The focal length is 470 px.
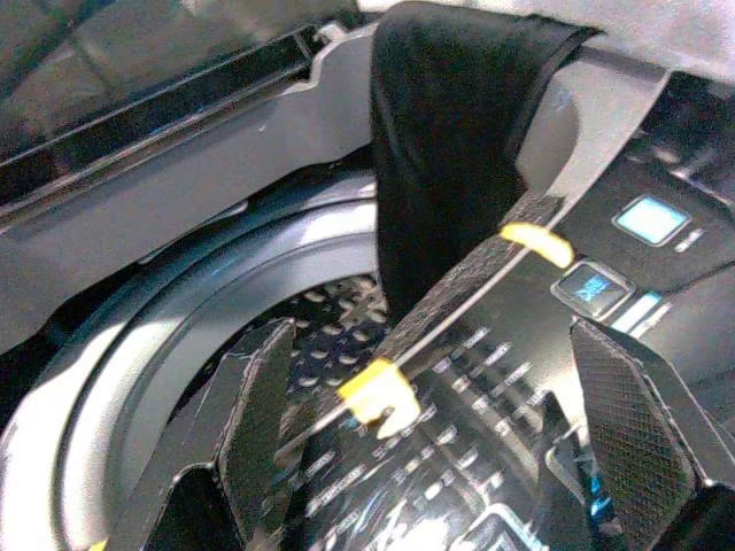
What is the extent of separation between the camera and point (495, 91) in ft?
0.908

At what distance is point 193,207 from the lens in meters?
0.360

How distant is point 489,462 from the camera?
12.0 cm

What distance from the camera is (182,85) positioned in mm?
331

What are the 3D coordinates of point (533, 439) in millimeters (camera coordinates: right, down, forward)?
(40, 43, 122)

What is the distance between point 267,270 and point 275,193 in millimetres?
75

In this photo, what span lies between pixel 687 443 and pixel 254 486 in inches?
2.72

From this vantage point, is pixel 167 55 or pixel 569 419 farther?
pixel 167 55

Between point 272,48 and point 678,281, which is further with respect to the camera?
point 272,48

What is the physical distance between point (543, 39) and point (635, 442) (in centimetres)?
24.0

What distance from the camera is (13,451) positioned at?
29.5 centimetres

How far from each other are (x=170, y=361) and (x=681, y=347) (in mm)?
397

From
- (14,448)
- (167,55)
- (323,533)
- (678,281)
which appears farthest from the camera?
(167,55)

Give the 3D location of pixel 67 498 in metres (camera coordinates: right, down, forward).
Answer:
(-0.195, 0.141, 0.291)

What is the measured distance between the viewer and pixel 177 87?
1.081ft

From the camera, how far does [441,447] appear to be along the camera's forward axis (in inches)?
4.87

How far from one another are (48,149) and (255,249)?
179mm

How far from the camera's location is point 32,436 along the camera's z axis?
0.306 m

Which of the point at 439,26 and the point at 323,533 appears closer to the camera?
the point at 323,533

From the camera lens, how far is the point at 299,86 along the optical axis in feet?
1.191

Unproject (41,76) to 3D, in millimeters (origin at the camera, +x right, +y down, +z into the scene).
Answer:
(-220, -129, 303)

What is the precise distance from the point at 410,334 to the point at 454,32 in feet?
0.774

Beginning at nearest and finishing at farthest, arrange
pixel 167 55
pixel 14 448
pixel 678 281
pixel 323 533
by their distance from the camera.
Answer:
pixel 323 533
pixel 678 281
pixel 14 448
pixel 167 55
